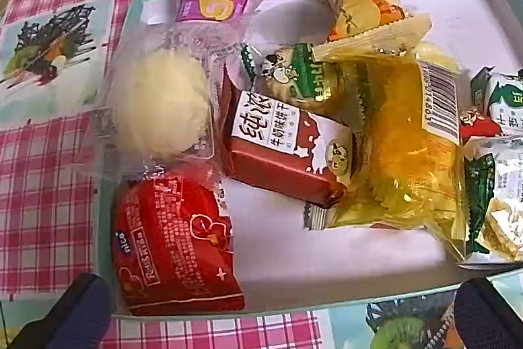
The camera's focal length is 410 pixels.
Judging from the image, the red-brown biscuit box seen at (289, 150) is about 6.4 cm long.
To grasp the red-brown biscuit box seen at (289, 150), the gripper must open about 4.4 cm.
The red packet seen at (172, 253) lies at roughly 18.1 cm from the camera.
